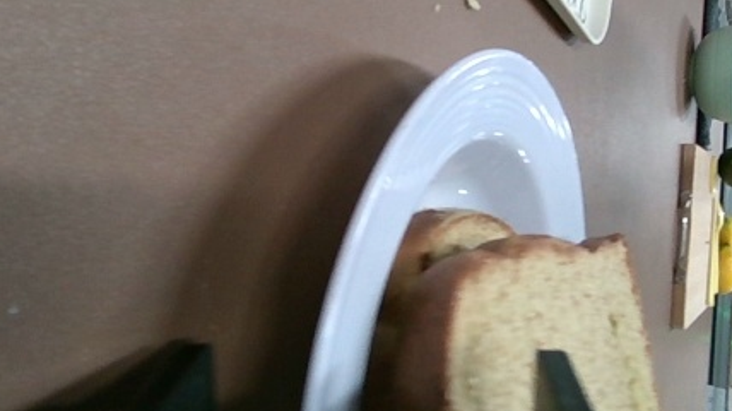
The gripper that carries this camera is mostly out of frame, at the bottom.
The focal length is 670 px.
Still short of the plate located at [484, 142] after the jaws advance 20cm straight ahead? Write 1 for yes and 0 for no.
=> 0
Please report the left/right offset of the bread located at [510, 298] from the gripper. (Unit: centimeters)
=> 3.9 to the right
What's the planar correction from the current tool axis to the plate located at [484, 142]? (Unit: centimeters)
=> 3.5 to the right; 5.5 up
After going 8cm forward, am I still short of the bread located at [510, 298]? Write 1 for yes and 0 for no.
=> 0
